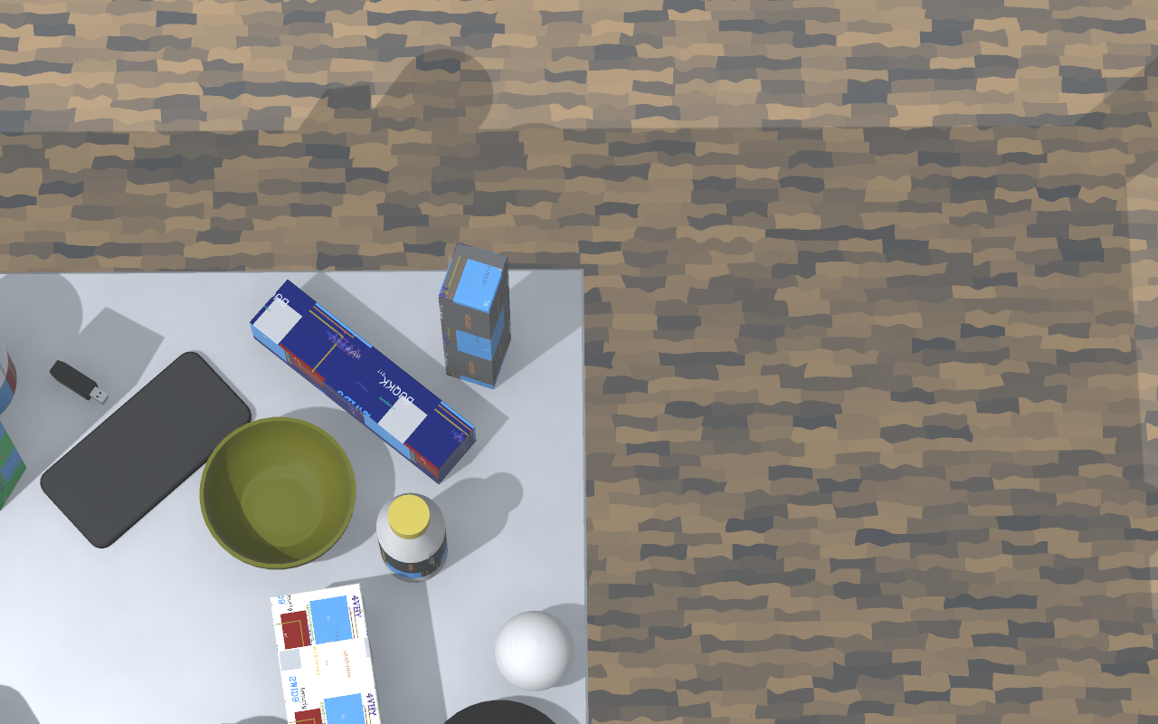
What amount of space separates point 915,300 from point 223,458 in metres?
1.198

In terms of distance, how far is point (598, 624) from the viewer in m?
3.400

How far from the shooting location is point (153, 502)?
250.3 centimetres

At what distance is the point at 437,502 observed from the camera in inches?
98.92

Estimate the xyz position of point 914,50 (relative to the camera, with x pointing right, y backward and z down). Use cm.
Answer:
(36.0, -359.0, -33.5)

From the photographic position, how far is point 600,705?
337.5cm

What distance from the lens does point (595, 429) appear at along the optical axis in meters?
3.461

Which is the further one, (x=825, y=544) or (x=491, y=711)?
(x=825, y=544)

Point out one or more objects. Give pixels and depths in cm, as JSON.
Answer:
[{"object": "phone", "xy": [145, 450], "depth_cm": 251.5}, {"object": "plug", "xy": [78, 382], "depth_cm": 252.5}]

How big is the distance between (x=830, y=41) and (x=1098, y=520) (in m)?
0.593

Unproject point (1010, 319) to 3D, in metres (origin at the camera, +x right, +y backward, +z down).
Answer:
(0.453, -3.500, -0.044)

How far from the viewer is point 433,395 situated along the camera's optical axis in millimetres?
2495

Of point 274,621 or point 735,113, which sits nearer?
point 274,621

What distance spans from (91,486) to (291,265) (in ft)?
3.369

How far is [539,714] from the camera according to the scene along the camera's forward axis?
2441mm

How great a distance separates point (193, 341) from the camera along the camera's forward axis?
100.35 inches

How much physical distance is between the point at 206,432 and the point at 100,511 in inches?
3.90
